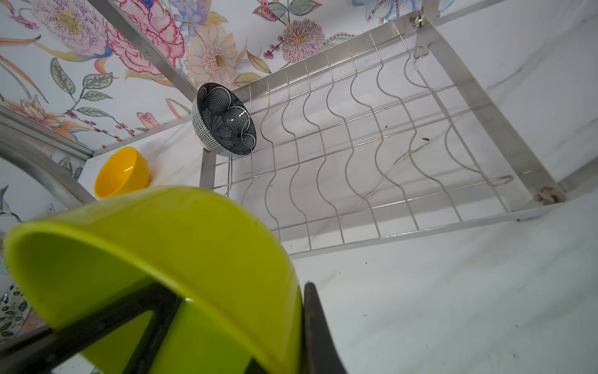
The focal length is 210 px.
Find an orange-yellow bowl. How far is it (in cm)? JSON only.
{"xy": [115, 173], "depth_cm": 46.3}
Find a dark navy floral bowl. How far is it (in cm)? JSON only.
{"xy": [223, 123], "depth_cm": 36.5}
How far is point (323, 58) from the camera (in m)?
0.346
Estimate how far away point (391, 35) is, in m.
0.320
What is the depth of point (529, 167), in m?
0.183
